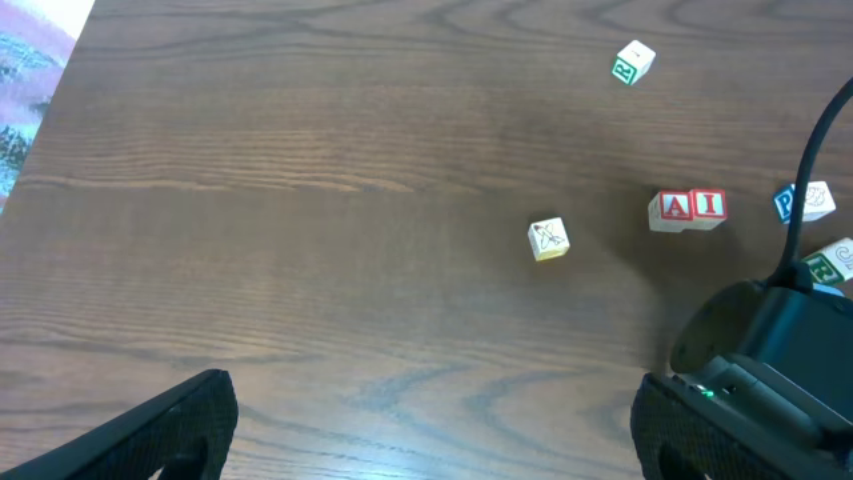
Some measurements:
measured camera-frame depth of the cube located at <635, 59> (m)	0.471
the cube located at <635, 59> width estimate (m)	0.037
